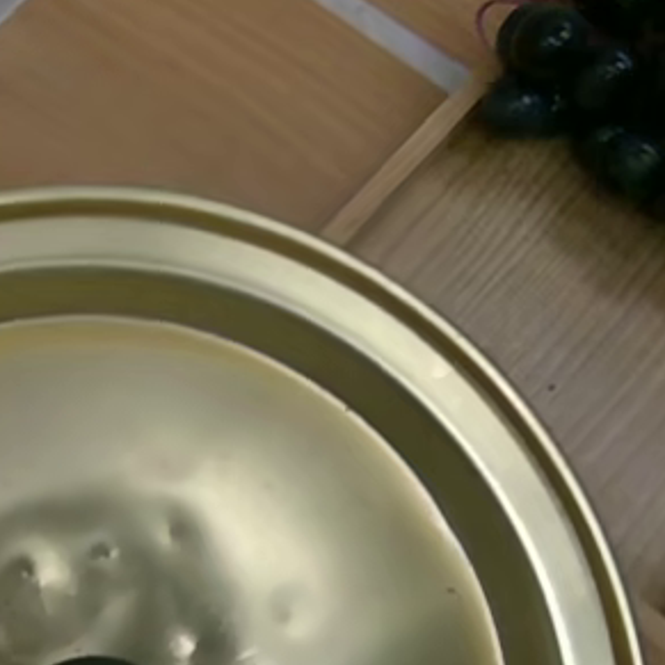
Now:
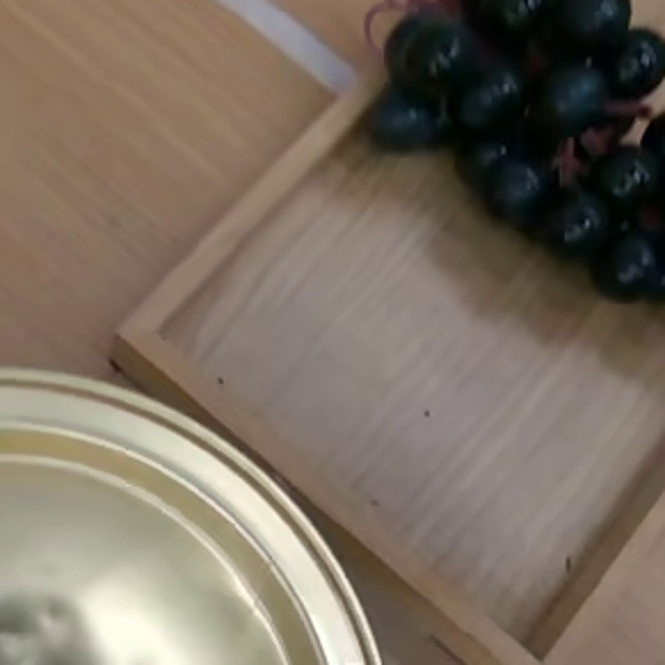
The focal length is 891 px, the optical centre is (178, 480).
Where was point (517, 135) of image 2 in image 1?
[634, 115]
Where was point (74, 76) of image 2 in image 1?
[201, 92]
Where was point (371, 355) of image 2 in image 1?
[493, 334]
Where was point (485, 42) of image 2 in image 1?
[598, 27]
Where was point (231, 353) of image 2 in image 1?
hidden
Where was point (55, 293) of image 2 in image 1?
hidden
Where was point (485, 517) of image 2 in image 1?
[615, 489]
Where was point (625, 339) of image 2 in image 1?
out of view
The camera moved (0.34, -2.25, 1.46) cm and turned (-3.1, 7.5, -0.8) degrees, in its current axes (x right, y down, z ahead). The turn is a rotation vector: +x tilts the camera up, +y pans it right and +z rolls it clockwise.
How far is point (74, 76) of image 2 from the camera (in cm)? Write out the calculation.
Match in image 1: (201, 92)
Lens distortion: small
Without the rotation = (201, 92) rotated by (3.1, -7.5, 0.8) degrees = (89, 31)
Shift in y = 31 - 76 = -45 px
Pixels from centre = 31 - 480 = -449 px
Depth = (focal length * move down - pixels from centre * move ahead) / shift = (891 * (-2.25) - (-449) * 1.46) / (-45) = (-2004.75 - (-655.54)) / (-45) = -1349.21 / (-45) = 30.0 cm
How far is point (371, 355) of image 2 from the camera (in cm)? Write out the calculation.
Match in image 1: (493, 334)
Lens distortion: small
Without the rotation = (493, 334) rotated by (3.1, -7.5, 0.8) degrees = (372, 294)
Shift in y = 294 - 355 = -61 px
Pixels from centre = 294 - 480 = -186 px
Depth = (focal length * move down - pixels from centre * move ahead) / shift = (891 * (-2.25) - (-186) * 1.46) / (-61) = (-2004.75 - (-271.56)) / (-61) = -1733.19 / (-61) = 28.4 cm
